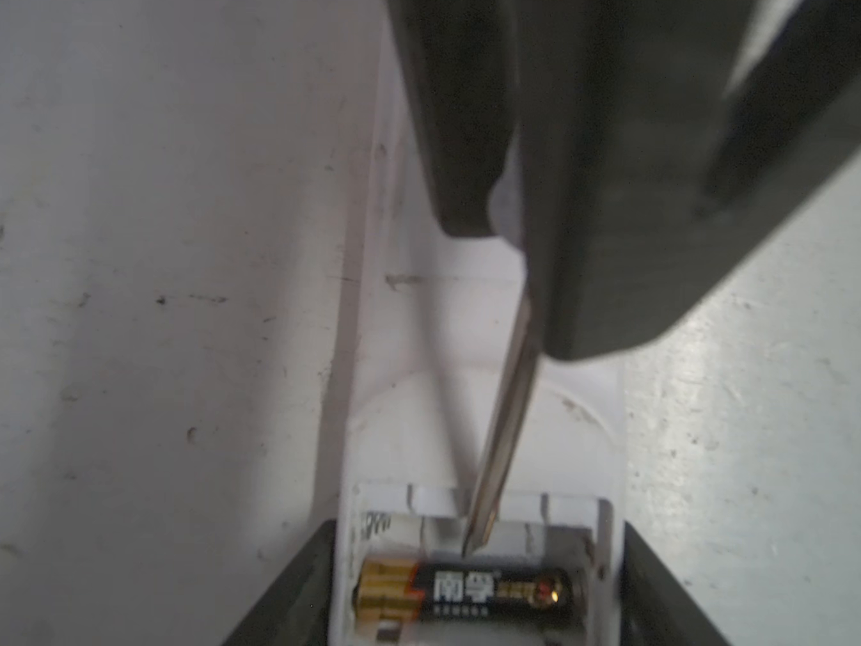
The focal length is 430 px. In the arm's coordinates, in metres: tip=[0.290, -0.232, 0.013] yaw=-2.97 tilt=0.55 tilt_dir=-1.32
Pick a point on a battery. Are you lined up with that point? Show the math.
Battery: at (404, 588)
Spot straight below the gripper: (459, 542)
Gap right in the image ≈ -0.011 m
Gap up in the image ≈ -0.004 m
Image right, in the arm's axes = (cos(yaw), sin(yaw)) = (cos(-2.97), sin(-2.97)) = (-0.985, -0.171)
Image up, in the arm's axes = (-sin(yaw), cos(yaw)) = (0.171, -0.985)
Move = gap right * image right + gap up * image up = -0.011 * (-0.985, -0.171) + (-0.004) * (0.171, -0.985) = (0.010, 0.006) m
Target = tip + move = (0.290, -0.232) + (0.010, 0.006) = (0.300, -0.226) m
Distance to move = sqrt(0.010^2 + 0.006^2) = 0.012 m
Lined up (within 0.02 m)? 0.012 < 0.02, so yes
